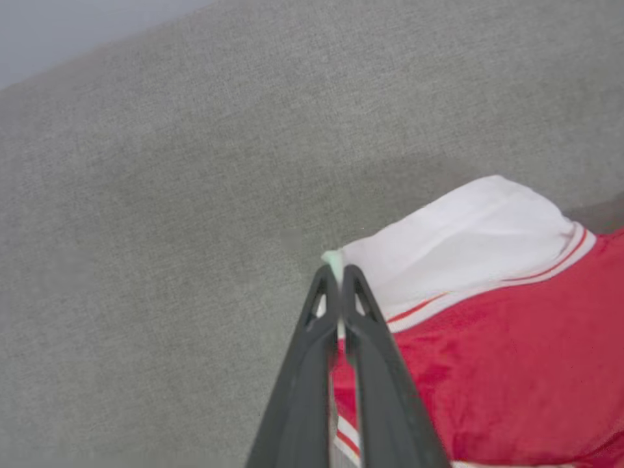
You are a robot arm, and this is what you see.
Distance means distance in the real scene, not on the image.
Prompt: distance between the spot at pixel (304, 220) and the spot at pixel (184, 192)? Answer in a sentence.
Response: From the spot at pixel (304, 220) to the spot at pixel (184, 192) it is 8.2 cm.

Prompt: Now find how far the spot at pixel (0, 317) is from the spot at pixel (102, 273). Answer in a sentence.
Response: The direct distance between the spot at pixel (102, 273) and the spot at pixel (0, 317) works out to 8.2 cm.

Prompt: Could you tell me how far apart the spot at pixel (483, 18) and the spot at pixel (524, 393) really are? Answer in a sentence.
Response: The spot at pixel (524, 393) lies at a distance from the spot at pixel (483, 18) of about 26.7 cm.

